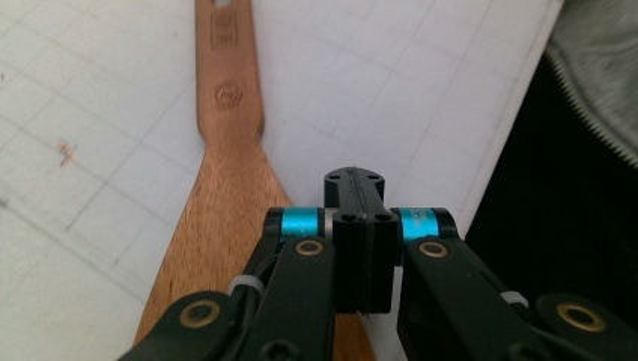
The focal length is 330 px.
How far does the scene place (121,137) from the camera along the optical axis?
0.426 feet

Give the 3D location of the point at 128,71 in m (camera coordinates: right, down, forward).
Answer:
(-0.083, -0.048, 0.142)

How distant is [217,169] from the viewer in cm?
11.6

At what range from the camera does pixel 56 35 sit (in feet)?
0.492

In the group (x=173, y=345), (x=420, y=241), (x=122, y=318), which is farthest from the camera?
(x=122, y=318)

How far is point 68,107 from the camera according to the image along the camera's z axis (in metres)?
0.136

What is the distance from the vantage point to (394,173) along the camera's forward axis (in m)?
0.121

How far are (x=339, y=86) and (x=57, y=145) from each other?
0.116 m

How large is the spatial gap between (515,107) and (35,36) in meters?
0.214

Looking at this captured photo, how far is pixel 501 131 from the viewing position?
0.417ft

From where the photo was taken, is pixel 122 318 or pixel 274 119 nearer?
pixel 122 318

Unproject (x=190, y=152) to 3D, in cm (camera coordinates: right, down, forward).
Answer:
(-5.0, -1.1, 12.7)

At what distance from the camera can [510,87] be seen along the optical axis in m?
0.134

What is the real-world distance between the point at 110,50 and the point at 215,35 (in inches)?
2.03

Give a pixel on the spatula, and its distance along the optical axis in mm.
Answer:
(226, 151), 118 mm

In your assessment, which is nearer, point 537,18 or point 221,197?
point 221,197

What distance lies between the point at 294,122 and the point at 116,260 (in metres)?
0.081

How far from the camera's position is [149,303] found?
0.105m
